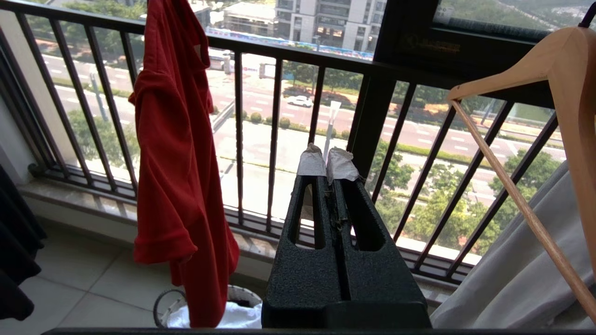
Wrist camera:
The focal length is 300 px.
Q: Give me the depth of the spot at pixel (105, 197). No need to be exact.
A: It's 59 in away.
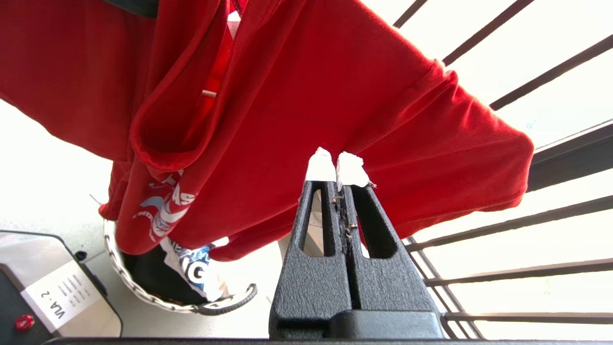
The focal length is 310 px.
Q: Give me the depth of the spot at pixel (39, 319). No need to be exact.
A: It's 25 in away.
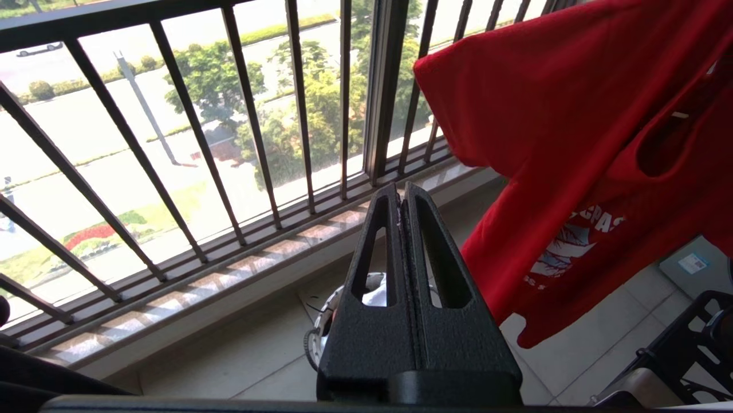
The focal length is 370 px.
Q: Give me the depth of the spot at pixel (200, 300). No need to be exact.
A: It's 48 in away.
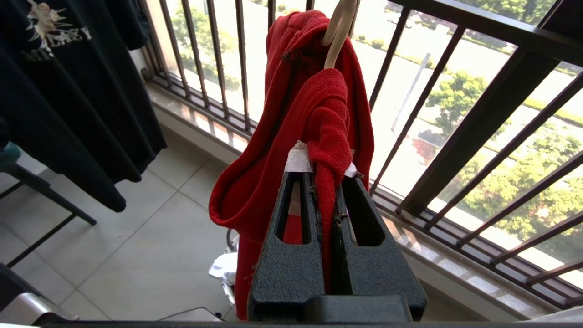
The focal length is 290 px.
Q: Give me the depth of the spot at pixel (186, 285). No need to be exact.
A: It's 53 in away.
